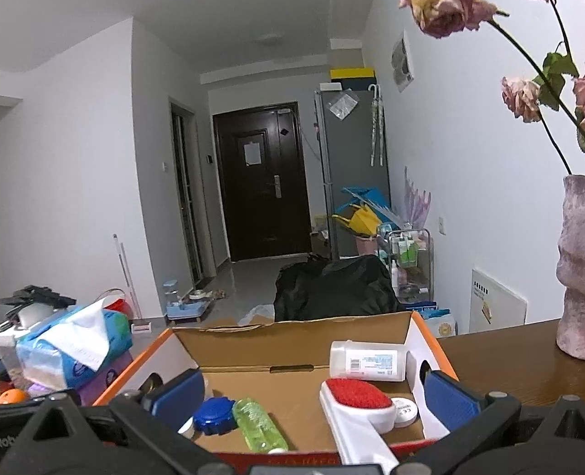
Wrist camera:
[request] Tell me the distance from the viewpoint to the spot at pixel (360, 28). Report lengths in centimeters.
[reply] 294.7 centimeters
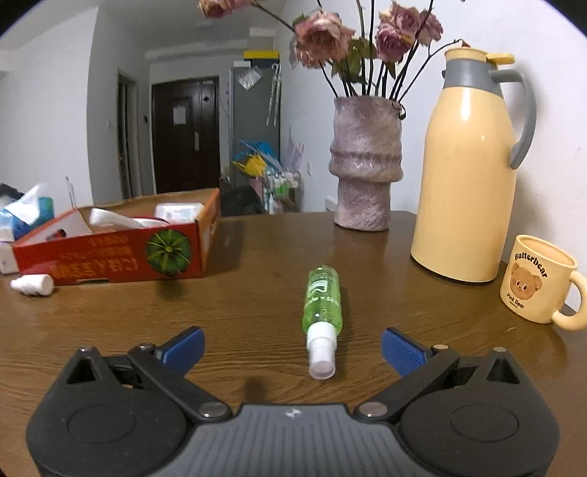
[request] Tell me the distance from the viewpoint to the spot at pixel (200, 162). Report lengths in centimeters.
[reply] 420.1 centimeters
